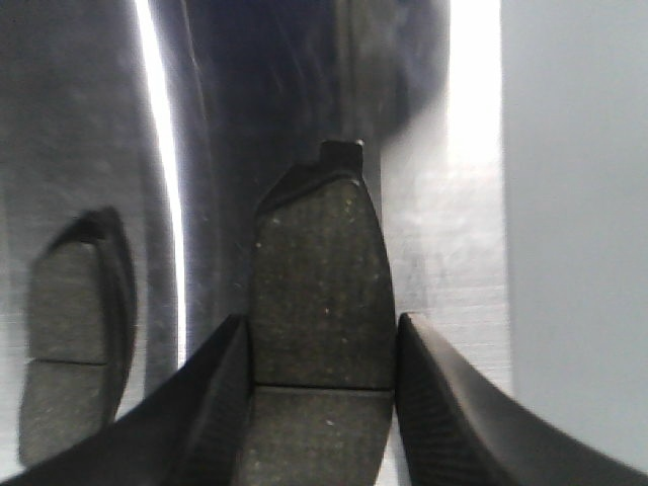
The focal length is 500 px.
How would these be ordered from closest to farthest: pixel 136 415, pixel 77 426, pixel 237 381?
pixel 136 415 → pixel 237 381 → pixel 77 426

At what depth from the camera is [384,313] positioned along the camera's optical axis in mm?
112

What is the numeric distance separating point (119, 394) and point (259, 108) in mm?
126

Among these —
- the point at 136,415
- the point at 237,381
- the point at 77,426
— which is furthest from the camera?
the point at 77,426

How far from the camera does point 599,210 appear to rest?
900 mm

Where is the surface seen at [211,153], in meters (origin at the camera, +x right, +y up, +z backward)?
(-0.046, 0.030, -0.204)

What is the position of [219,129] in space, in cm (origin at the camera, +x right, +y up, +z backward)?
(-4.2, 4.0, -20.3)

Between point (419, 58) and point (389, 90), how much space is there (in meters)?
0.02

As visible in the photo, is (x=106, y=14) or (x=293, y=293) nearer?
(x=293, y=293)

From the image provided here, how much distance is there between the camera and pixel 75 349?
0.648 ft

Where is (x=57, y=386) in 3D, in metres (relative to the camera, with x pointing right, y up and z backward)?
(-0.105, -0.063, -0.199)

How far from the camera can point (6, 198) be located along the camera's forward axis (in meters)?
0.21

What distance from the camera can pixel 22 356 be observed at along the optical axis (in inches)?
8.27

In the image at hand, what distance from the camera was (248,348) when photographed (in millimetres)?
111

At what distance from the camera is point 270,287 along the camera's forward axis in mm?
112

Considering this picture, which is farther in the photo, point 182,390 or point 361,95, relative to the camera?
point 361,95

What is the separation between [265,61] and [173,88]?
3.9cm

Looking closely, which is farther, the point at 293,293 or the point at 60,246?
the point at 60,246

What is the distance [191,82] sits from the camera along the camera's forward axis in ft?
0.67

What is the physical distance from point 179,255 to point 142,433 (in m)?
0.14

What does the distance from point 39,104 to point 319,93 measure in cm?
11.7

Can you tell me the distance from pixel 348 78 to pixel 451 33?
4.3 cm

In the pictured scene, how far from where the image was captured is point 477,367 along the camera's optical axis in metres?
0.20
